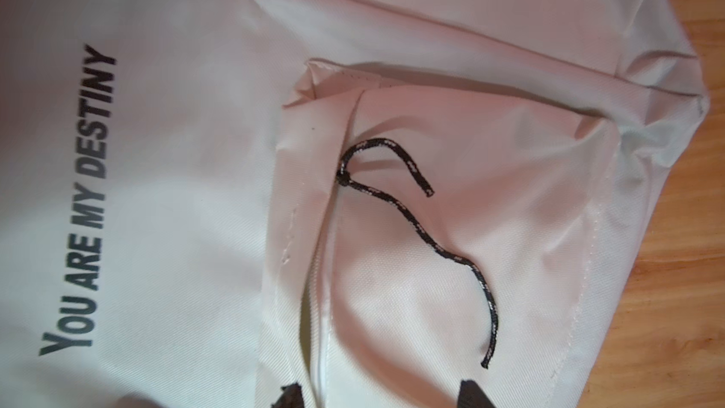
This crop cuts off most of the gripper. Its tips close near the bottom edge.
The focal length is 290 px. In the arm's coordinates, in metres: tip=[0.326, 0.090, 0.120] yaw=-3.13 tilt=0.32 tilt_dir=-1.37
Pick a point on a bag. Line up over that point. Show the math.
Bag: pixel (168, 211)
Where the gripper would land: (387, 306)
Error right in the picture: about -0.125 m
Error up in the picture: about 0.049 m
Picture right, in the arm's axes = (cos(yaw), sin(yaw)) = (cos(-3.13), sin(-3.13)) = (-1.000, -0.012)
Picture up, in the arm's axes = (-sin(yaw), cos(yaw)) = (0.012, -1.000)
Move = error right * picture right + error up * picture up = -0.125 * (-1.000, -0.012) + 0.049 * (0.012, -1.000) = (0.126, -0.048) m
Target = tip + move = (0.326, 0.090) + (0.126, -0.048) = (0.452, 0.042) m
Distance to move = sqrt(0.126^2 + (-0.048)^2) = 0.135 m
Lined up before the move (within 0.02 m)? 0.135 >= 0.02, so no
